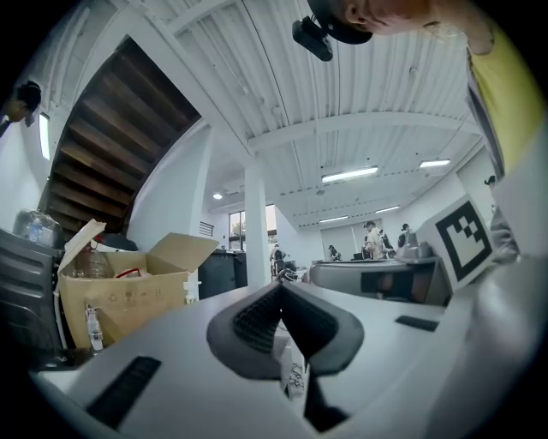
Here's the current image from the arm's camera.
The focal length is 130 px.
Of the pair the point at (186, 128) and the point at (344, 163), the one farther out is the point at (344, 163).
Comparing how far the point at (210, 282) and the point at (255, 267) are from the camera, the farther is the point at (255, 267).
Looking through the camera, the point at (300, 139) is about 183cm away.
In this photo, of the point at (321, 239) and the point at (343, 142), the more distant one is the point at (321, 239).
